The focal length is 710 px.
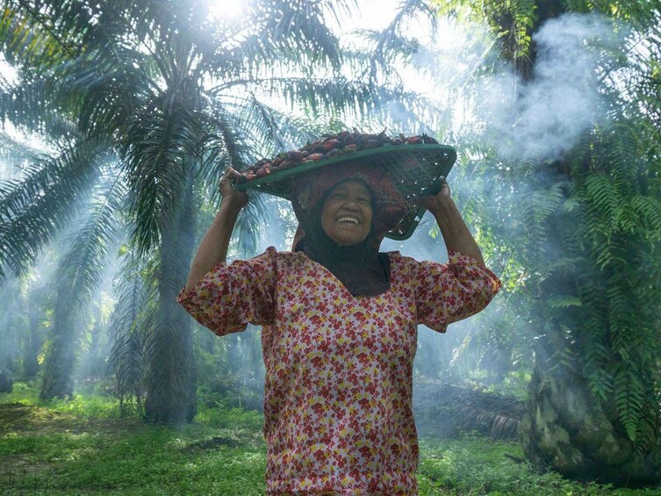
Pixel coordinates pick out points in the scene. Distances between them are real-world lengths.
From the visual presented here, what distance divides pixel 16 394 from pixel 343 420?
2228 cm

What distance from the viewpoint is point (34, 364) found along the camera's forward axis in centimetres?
2959

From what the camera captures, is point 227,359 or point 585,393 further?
point 227,359

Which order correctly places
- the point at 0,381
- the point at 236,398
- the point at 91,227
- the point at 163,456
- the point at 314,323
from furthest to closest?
the point at 0,381, the point at 236,398, the point at 91,227, the point at 163,456, the point at 314,323

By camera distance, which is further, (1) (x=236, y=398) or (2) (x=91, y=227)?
(1) (x=236, y=398)

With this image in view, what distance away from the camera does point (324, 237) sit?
260 cm

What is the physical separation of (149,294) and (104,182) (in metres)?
2.21

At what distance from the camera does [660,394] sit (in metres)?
7.10

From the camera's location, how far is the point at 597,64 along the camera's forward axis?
692 centimetres

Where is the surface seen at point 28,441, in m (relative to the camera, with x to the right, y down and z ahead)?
(-4.64, 2.97, 10.64)

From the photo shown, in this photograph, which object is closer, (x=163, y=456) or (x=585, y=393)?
(x=585, y=393)

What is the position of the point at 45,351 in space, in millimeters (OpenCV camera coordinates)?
(-7578, 2752, 18425)

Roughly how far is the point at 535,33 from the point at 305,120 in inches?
180

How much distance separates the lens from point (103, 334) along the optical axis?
81.4 ft

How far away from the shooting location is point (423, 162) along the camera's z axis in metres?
2.70

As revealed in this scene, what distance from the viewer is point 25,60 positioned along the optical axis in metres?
8.40

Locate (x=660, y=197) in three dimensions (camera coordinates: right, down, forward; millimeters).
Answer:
(3099, -479, 6769)

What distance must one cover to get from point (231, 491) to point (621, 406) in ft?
12.3

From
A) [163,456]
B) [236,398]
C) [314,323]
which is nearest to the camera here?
[314,323]

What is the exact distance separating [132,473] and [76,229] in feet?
24.7

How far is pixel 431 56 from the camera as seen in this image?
980cm

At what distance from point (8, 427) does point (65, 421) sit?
1.18 meters

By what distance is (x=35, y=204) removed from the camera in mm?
10289
